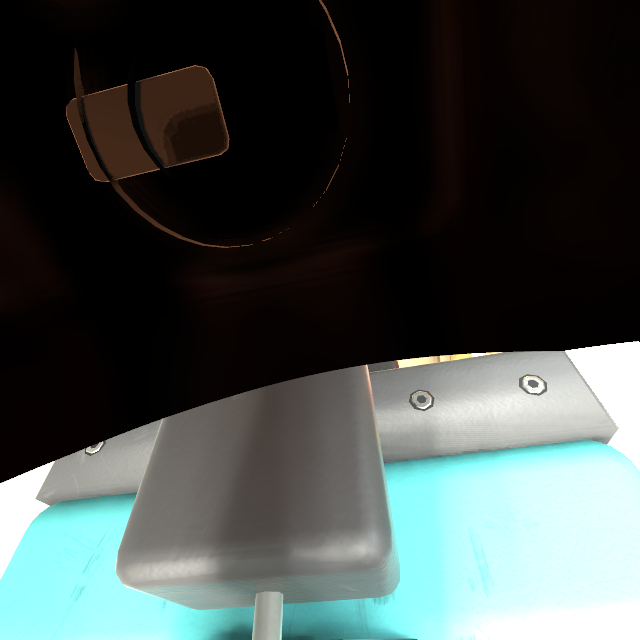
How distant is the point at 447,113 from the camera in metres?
0.048

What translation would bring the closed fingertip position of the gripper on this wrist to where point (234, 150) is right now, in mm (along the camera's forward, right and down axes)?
(-101, -11, 2)

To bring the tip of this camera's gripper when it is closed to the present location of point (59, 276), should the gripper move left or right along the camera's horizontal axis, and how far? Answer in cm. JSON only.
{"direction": "left", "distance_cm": 4.2}

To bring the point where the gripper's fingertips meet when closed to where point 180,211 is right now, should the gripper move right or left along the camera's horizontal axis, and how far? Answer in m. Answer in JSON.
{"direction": "left", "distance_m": 0.021}

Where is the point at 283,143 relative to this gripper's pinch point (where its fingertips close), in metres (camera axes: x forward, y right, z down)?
(-0.102, -0.003, 0.001)

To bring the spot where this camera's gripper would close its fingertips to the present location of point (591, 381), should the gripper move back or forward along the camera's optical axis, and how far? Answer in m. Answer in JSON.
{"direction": "forward", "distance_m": 0.129}

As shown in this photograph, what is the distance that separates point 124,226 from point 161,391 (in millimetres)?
50

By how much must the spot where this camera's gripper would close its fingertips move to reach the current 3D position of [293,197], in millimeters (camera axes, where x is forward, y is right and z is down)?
(-99, -2, 9)

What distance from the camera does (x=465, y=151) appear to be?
1.85 inches

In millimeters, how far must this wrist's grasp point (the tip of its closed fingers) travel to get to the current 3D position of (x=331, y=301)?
124

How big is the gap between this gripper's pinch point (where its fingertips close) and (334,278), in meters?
0.114

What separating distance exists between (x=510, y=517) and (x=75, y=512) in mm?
76

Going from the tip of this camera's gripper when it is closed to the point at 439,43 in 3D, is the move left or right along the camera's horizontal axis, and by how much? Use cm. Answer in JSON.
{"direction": "right", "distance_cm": 1.8}

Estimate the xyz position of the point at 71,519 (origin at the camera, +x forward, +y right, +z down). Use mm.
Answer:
(66, -46, 37)

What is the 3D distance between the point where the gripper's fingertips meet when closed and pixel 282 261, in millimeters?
101

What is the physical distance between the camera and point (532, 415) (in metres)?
0.063

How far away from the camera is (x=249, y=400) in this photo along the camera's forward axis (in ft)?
0.166

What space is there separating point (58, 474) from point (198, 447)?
0.166 ft
